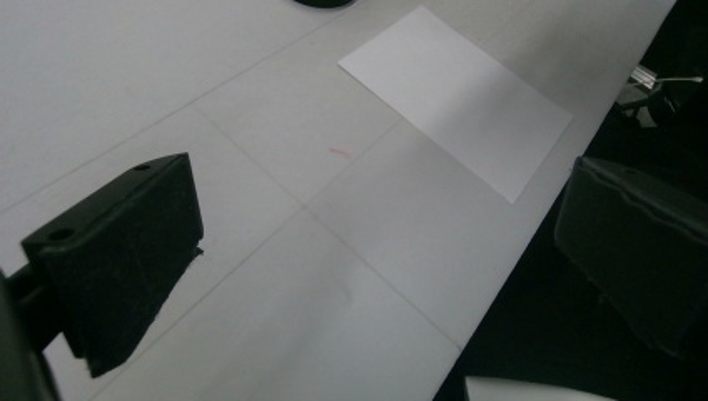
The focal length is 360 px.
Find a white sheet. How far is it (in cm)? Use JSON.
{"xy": [485, 116], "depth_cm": 25.4}
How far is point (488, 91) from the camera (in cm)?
26.6
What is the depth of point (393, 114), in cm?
23.7
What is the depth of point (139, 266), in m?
0.07
